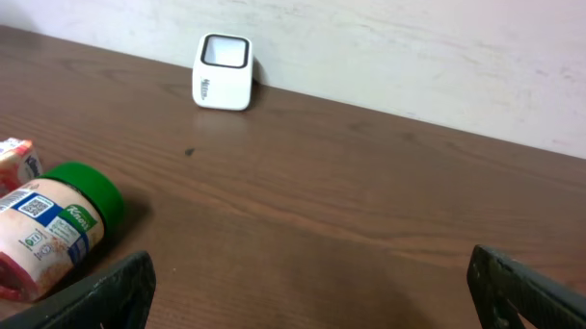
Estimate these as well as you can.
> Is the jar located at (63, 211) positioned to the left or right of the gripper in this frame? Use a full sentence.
The side of the gripper that the jar located at (63, 211) is on is the left.
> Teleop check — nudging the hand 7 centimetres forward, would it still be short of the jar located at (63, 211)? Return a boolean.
true
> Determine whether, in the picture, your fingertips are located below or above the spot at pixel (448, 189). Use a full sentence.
The fingertips appear below the spot at pixel (448, 189) in the picture.
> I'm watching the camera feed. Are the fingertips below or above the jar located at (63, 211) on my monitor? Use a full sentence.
In the picture, the fingertips are below the jar located at (63, 211).
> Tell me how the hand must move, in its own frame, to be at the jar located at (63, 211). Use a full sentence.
The hand-frame displacement from the fingertips to the jar located at (63, 211) is 16.6 centimetres left, 4.7 centimetres down and 10.6 centimetres forward.
